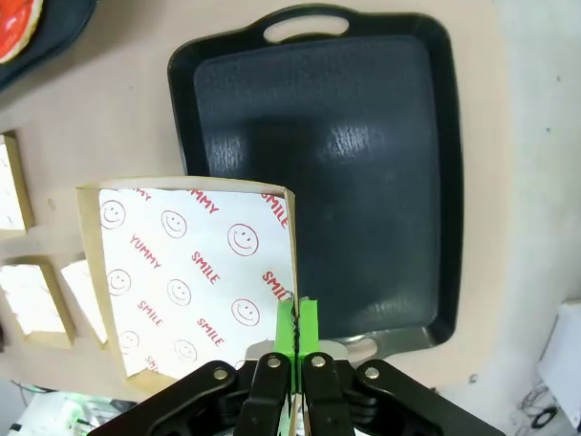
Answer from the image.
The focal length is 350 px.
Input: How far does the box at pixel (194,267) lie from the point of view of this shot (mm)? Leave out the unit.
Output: 166
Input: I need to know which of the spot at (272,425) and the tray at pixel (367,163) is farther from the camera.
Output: tray at pixel (367,163)
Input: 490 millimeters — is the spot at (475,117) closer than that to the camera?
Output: yes
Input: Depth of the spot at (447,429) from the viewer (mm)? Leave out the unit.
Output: 68
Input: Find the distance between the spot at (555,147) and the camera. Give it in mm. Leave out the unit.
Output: 1154
